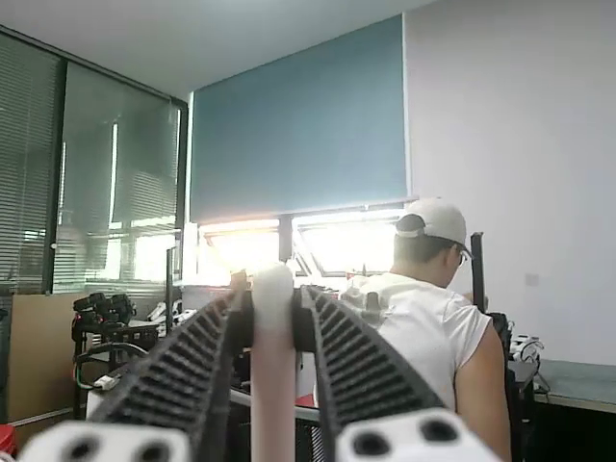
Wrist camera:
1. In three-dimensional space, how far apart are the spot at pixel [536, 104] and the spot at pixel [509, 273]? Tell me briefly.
Around 2.5 ft.
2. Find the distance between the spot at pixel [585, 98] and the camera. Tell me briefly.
The depth is 6.0 ft.
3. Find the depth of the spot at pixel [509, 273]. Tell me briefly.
It's roughly 6.3 ft from the lens.
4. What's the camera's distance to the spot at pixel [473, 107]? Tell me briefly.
Close to 6.8 ft.
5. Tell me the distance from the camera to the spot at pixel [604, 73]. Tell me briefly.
5.9 ft or so.
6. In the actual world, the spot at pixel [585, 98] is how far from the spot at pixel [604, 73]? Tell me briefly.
I'd say 0.4 ft.
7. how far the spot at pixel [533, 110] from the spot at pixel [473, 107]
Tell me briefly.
Around 0.8 ft, point to point.
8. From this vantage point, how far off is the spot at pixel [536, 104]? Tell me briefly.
6.3 ft or so.
